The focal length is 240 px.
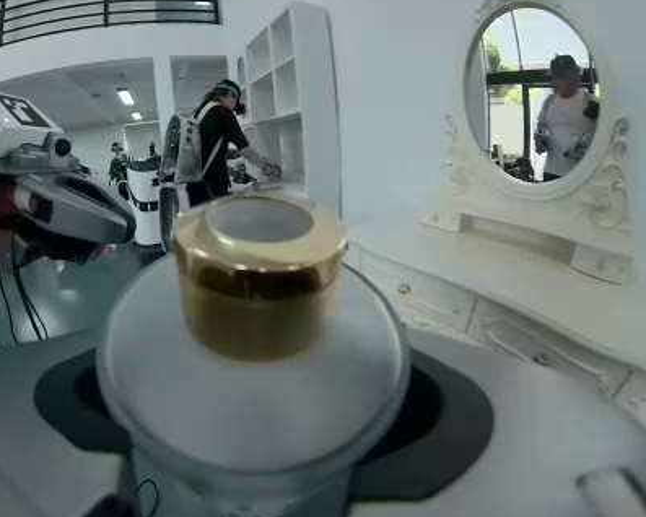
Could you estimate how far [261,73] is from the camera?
1.598 m

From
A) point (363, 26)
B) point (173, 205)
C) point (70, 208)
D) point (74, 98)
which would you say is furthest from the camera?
point (74, 98)

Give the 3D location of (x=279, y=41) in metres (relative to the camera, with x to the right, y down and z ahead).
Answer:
(-0.225, -1.493, 1.281)

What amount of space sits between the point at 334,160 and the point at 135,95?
170.74 inches

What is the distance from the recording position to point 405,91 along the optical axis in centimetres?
104.6

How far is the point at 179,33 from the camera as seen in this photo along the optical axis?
2.159 metres

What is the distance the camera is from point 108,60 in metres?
1.815

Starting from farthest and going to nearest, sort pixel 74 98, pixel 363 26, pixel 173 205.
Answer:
1. pixel 74 98
2. pixel 173 205
3. pixel 363 26

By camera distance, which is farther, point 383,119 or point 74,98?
point 74,98

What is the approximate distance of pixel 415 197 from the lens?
1249mm

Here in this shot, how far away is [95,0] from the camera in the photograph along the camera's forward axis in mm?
1256

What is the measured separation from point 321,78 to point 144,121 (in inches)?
162.21

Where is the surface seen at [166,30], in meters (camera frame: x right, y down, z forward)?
(-2.051, -3.205, 2.041)

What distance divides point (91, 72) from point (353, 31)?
4.024 metres

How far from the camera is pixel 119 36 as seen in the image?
5.678 ft

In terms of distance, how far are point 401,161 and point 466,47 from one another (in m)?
0.618

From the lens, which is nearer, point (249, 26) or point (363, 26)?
point (363, 26)

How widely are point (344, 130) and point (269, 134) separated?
0.889 m

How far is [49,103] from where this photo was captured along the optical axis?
208.1 cm

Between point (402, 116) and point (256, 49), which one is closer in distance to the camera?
point (402, 116)

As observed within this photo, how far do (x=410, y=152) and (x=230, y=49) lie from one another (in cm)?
314.3

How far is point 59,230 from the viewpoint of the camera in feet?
0.366

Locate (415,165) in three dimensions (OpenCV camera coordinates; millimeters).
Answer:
(478, -444, 1179)
